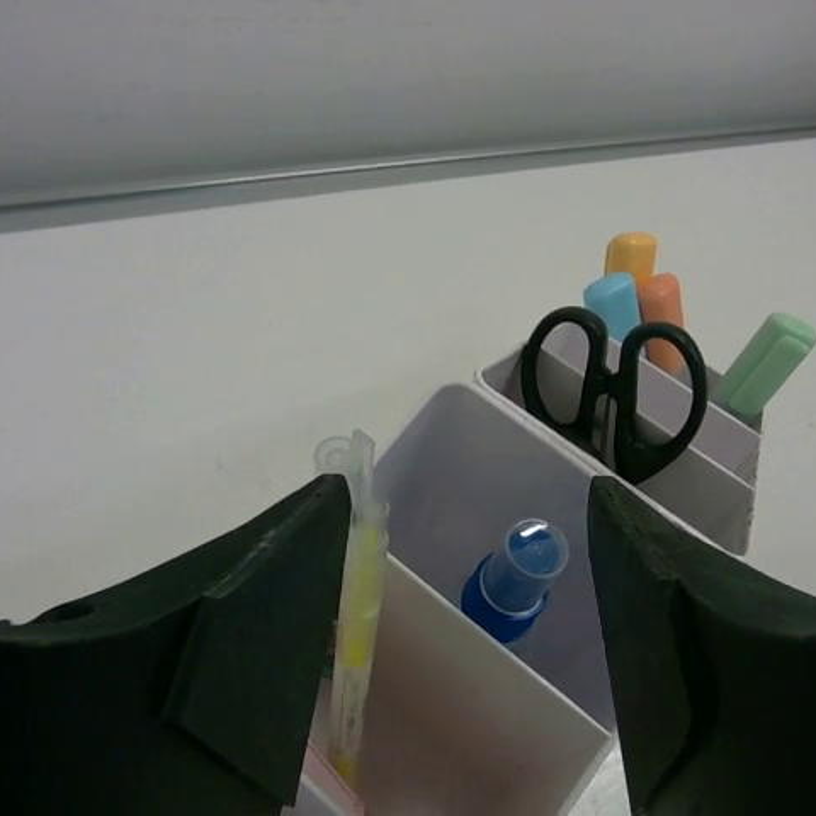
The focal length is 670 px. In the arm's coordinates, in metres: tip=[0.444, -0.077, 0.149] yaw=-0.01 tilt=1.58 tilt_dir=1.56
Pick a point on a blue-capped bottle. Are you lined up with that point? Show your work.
Blue-capped bottle: at (507, 590)
Going straight down, the gripper lands at: (392, 695)
Offset right in the picture ≈ 0.018 m
Offset up in the picture ≈ -0.006 m, after correcting for the viewing angle (in raw pixels, the point is above the landing spot)
Picture right, in the arm's axes = (cos(yaw), sin(yaw)) = (cos(-0.01), sin(-0.01)) = (1.000, -0.010)
Picture up, in the arm's axes = (-sin(yaw), cos(yaw)) = (0.010, 1.000)
Move = offset right · picture right + offset up · picture up = 0.018 · (1.000, -0.010) + (-0.006) · (0.010, 1.000) = (0.018, -0.006) m
Target = tip + move = (0.444, -0.077) + (0.018, -0.006) = (0.462, -0.083) m
Distance to move = √(0.018² + (-0.006)²) = 0.019 m
Lined up (within 0.02 m)? 0.019 < 0.02, so yes
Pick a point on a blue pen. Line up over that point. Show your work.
Blue pen: at (609, 296)
Going straight down, the gripper lands at: (392, 695)
Offset right in the picture ≈ 0.067 m
Offset up in the picture ≈ 0.133 m
Picture right, in the arm's axes = (cos(yaw), sin(yaw)) = (cos(-0.01), sin(-0.01)) = (1.000, -0.010)
Picture up, in the arm's axes = (-sin(yaw), cos(yaw)) = (0.010, 1.000)
Move = offset right · picture right + offset up · picture up = 0.067 · (1.000, -0.010) + 0.133 · (0.010, 1.000) = (0.068, 0.132) m
Target = tip + move = (0.444, -0.077) + (0.068, 0.132) = (0.512, 0.055) m
Distance to move = √(0.068² + 0.132²) = 0.148 m
Lined up before moving (within 0.02 m)? 0.148 ≥ 0.02, so no
